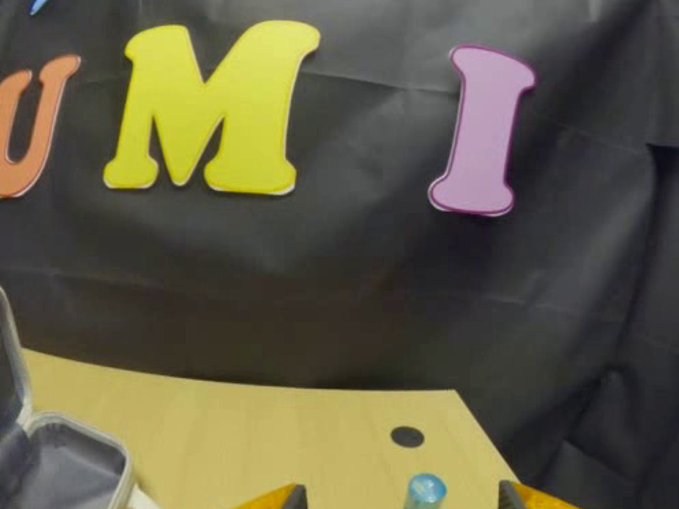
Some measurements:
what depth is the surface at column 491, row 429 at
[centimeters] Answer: 83.4
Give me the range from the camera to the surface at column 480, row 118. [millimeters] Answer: 688
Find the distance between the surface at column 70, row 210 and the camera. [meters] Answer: 0.672
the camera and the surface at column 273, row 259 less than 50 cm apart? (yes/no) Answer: no
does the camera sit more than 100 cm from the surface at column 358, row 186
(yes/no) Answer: no
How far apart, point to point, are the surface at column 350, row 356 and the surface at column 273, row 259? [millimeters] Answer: 236
